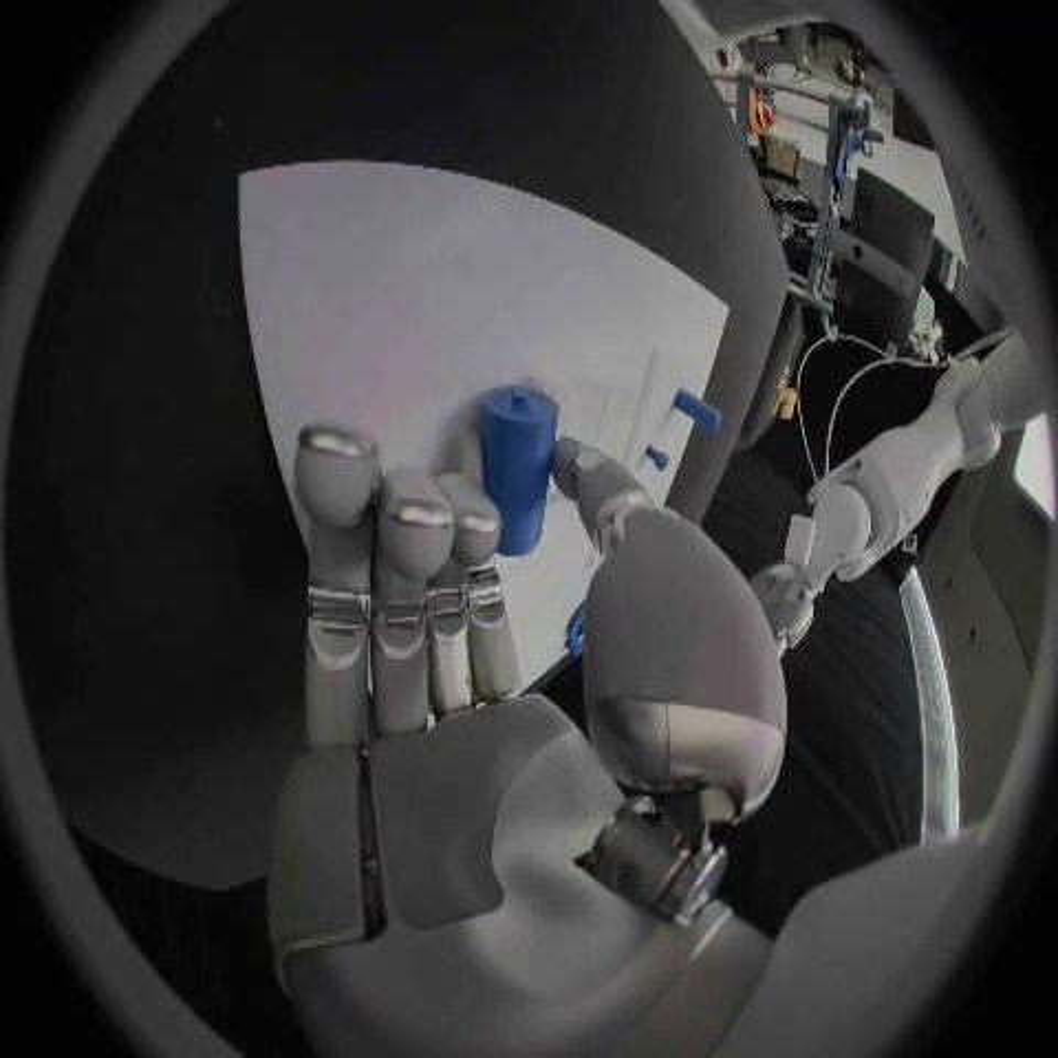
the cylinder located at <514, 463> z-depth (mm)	115
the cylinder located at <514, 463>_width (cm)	3
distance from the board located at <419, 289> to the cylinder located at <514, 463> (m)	0.06
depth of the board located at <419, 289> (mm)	85
